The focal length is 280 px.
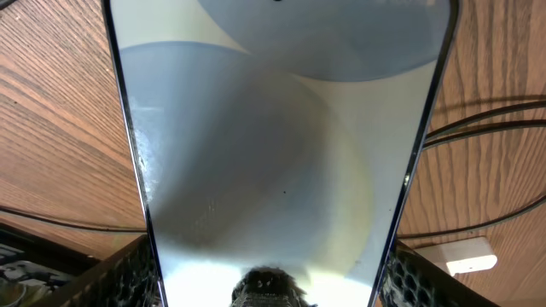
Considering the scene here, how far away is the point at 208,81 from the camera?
6.3cm

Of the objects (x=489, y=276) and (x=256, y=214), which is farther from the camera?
(x=489, y=276)

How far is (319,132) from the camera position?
0.221 ft

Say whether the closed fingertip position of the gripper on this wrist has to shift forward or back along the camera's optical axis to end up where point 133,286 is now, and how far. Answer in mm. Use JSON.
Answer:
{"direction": "back", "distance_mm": 19}

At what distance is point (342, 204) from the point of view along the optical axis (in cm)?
7.5

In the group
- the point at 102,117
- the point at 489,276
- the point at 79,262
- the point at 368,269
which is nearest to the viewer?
the point at 368,269

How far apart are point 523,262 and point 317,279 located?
506 mm

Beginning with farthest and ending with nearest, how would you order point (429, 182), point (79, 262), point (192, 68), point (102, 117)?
point (79, 262), point (429, 182), point (102, 117), point (192, 68)

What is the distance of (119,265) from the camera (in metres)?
0.071

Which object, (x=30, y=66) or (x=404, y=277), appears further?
(x=30, y=66)

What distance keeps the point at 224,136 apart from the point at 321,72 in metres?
0.027

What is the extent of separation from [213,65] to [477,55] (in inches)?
6.47

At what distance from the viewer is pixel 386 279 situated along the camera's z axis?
8.9 centimetres

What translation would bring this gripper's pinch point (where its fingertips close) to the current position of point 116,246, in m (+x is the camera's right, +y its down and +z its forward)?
(-0.193, 0.080, 0.244)

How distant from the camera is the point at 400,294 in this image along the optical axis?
0.267 ft

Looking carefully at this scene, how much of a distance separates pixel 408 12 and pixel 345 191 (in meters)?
0.043

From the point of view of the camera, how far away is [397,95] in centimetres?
6.3

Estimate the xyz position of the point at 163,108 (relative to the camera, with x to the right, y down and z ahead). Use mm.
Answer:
(-26, -11, 66)

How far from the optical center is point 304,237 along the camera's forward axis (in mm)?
80

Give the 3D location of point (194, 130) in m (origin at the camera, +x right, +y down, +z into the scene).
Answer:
(-0.020, -0.006, 0.068)

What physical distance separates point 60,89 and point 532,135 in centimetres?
32.9

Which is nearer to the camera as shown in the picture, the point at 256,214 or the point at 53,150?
the point at 256,214

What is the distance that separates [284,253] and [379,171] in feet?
0.120

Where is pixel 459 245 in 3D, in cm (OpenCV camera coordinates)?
(23.5, 11.5, 34.7)

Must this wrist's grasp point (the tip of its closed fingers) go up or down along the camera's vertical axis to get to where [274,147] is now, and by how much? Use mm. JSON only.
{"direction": "up", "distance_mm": 35}

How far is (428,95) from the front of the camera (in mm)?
62

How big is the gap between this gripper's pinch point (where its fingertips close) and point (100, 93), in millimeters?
149
